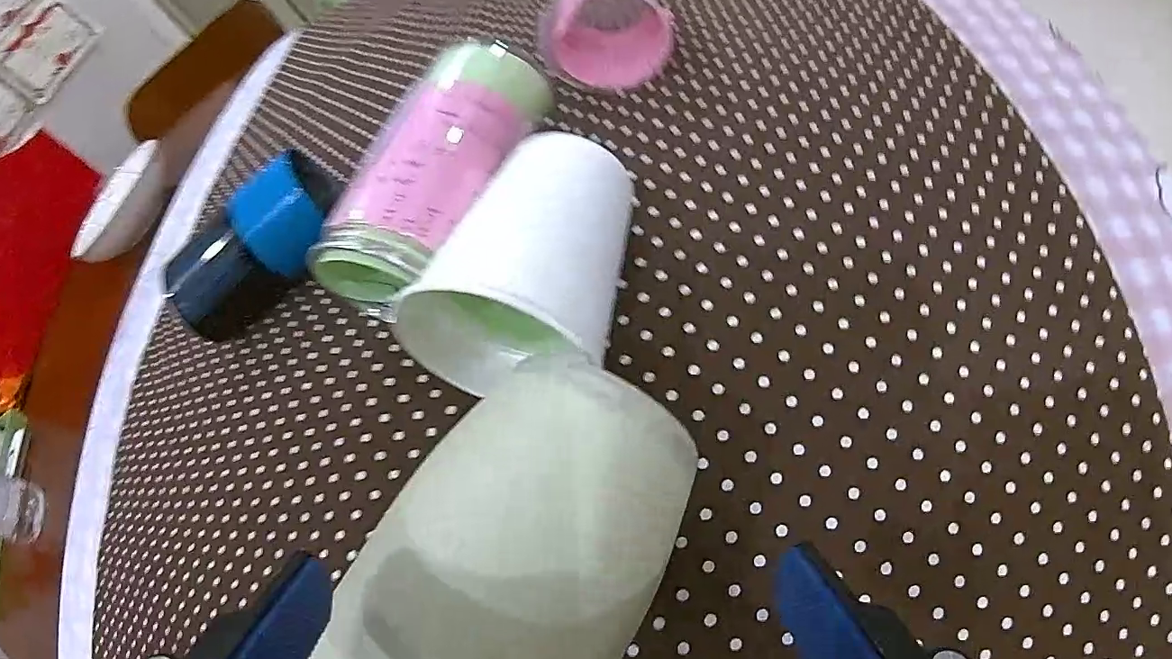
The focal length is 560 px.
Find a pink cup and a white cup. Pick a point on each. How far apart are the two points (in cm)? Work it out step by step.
Pink cup: at (607, 32), depth ≈ 25.5 cm
White cup: at (522, 280), depth ≈ 15.5 cm
Difference in the image plane ≈ 16.9 cm
Depth difference = 25.5 − 15.5 = 10.0 cm
Total distance = √(difference in the image plane² + depth difference²) = √(16.9² + 10.0²) = 19.6 cm
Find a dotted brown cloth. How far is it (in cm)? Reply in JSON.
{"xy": [873, 304], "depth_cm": 17.6}
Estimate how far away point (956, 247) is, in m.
0.171
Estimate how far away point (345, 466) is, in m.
0.234
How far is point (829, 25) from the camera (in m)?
0.238
